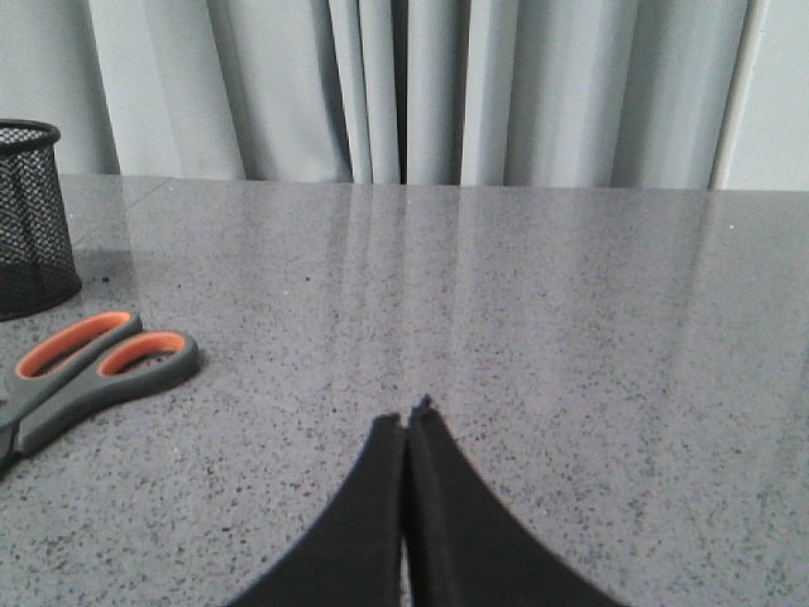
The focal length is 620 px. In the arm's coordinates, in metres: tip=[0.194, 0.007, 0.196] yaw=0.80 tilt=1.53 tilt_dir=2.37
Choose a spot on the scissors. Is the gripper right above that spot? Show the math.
Scissors: at (80, 372)
Spot straight below the gripper: below the picture
Gap right in the picture ~ -0.153 m
Gap up in the picture ~ 0.156 m
Picture right, in the arm's axes = (cos(yaw), sin(yaw)) = (cos(0.80), sin(0.80)) = (0.697, 0.717)
Picture up, in the arm's axes = (-sin(yaw), cos(yaw)) = (-0.717, 0.697)
Move = gap right * picture right + gap up * picture up = -0.153 * (0.697, 0.717) + 0.156 * (-0.717, 0.697) = (-0.218, -0.001) m
Target = tip + move = (0.194, 0.007) + (-0.218, -0.001) = (-0.024, 0.006) m
Distance to move = sqrt((-0.218)**2 + (-0.001)**2) = 0.218 m
Lined up (within 0.02 m)? 0.218 >= 0.02, so no
